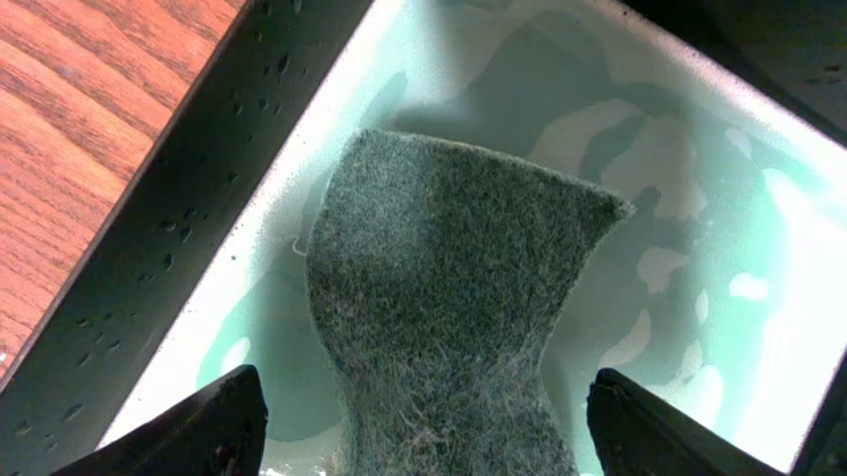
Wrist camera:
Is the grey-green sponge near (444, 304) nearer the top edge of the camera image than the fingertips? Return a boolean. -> true
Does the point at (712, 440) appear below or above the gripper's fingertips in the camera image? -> below
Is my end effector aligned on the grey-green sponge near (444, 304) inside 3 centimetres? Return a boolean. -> true
